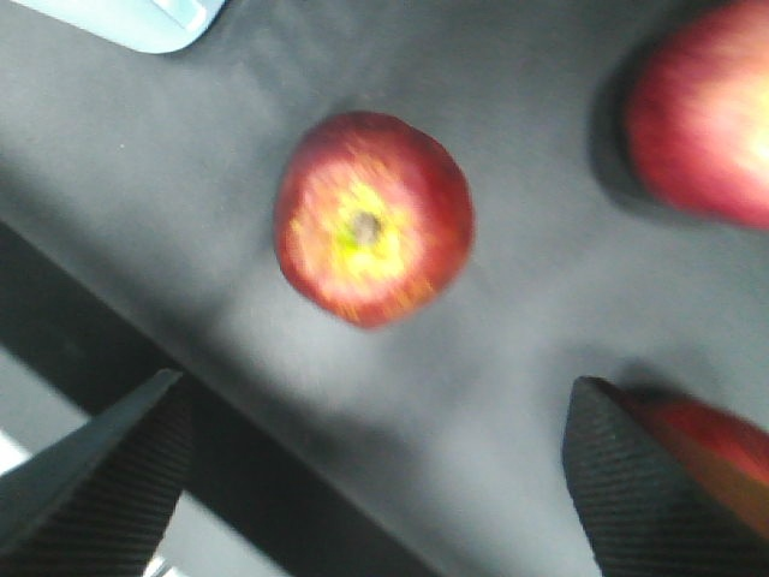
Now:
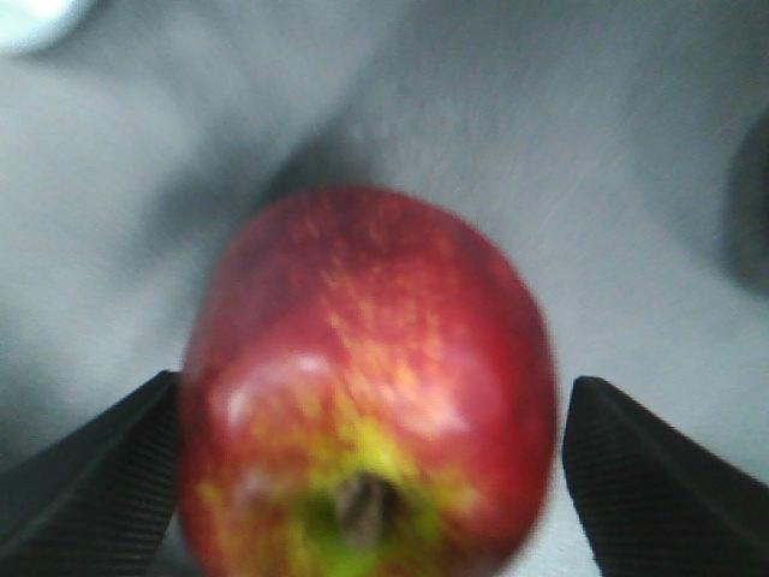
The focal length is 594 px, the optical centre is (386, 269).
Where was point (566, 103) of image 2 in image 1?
[486, 77]
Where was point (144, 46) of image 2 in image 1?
[238, 50]
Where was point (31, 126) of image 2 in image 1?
[171, 98]
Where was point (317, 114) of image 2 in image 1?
[338, 87]
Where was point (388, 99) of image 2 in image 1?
[380, 77]
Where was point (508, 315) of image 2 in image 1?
[440, 168]
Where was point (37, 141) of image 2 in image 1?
[175, 106]
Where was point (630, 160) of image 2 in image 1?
[526, 110]
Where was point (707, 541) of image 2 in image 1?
on the gripper
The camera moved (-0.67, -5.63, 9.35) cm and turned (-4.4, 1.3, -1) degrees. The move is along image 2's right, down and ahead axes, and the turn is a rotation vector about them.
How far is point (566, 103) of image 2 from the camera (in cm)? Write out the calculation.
Match in image 1: (486, 77)
Lens distortion: small
Without the rotation = (486, 77) rotated by (4.4, -1.3, 1) degrees = (479, 28)
Disparity in x = 479 - 566 = -87 px
Pixels from centre = 479 - 386 = 93 px
Depth = (focal length × move right - pixels from centre × move ahead) / disparity = (594 × (-0.67) - 93 × 9.35) / (-87) = (-397.98 - 869.55) / (-87) = -1267.53 / (-87) = 14.6 cm
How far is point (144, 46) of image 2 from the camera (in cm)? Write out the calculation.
Match in image 1: (238, 50)
Lens distortion: small
Without the rotation = (238, 50) rotated by (4.4, -1.3, 1) degrees = (223, -8)
Disparity in x = 223 - 144 = 79 px
Pixels from centre = 223 - 386 = -163 px
Depth = (focal length × move right - pixels from centre × move ahead) / disparity = (594 × (-0.67) - (-163) × 9.35) / 79 = (-397.98 - (-1524.05)) / 79 = 1126.07 / 79 = 14.3 cm
